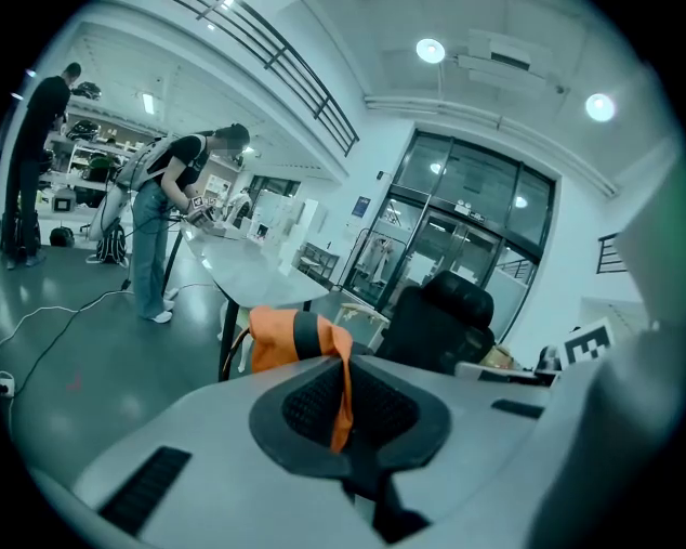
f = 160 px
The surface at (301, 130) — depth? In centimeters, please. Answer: 221
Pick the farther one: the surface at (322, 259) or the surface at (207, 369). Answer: surface at (322, 259)
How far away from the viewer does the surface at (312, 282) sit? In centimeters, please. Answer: 108
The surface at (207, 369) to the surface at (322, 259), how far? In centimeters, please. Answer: 292
